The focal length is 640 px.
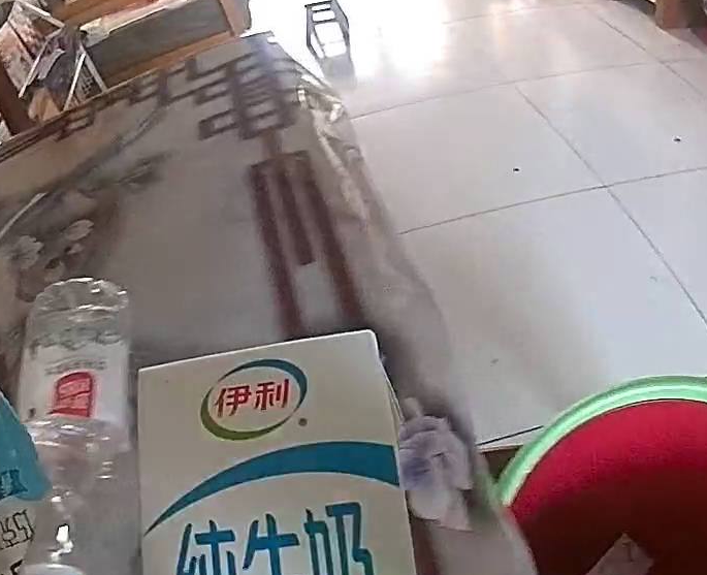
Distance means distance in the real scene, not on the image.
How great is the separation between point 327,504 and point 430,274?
132.1 centimetres

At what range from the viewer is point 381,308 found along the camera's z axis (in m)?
0.34

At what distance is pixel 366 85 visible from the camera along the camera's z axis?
83.75 inches

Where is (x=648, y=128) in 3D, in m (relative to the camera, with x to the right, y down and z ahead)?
(0.861, -0.515, 1.698)

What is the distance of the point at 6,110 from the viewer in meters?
0.95

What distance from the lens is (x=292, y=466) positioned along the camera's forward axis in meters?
0.11

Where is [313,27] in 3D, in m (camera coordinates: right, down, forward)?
(-0.132, -1.061, 2.402)

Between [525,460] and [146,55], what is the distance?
2.14m

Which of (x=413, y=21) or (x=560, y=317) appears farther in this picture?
(x=413, y=21)

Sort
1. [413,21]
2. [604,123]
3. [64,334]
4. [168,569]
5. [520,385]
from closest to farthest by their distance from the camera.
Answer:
[168,569], [64,334], [520,385], [604,123], [413,21]

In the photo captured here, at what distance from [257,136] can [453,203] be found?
1131 millimetres

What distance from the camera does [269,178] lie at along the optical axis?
449 millimetres

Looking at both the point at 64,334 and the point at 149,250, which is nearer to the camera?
the point at 64,334

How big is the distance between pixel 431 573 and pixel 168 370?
6.30 inches

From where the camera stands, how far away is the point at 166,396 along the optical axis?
124 millimetres

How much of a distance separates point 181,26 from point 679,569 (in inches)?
84.69

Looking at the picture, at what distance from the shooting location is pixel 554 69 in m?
2.01

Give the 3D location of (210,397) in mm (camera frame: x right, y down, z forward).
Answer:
(-29, 22, 123)

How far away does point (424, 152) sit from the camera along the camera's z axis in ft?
5.78

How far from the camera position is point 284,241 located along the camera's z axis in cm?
39.6

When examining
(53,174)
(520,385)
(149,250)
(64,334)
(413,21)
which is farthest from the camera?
(413,21)

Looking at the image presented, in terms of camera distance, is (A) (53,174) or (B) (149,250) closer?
(B) (149,250)

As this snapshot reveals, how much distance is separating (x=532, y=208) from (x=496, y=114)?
0.47 meters
